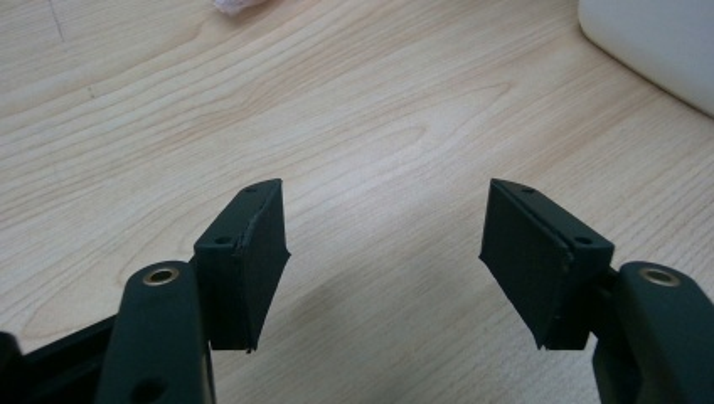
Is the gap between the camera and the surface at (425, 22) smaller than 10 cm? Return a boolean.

False

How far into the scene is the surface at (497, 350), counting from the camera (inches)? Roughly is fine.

4 in.

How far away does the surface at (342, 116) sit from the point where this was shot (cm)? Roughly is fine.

16 cm.

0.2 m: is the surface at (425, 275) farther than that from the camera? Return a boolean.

False

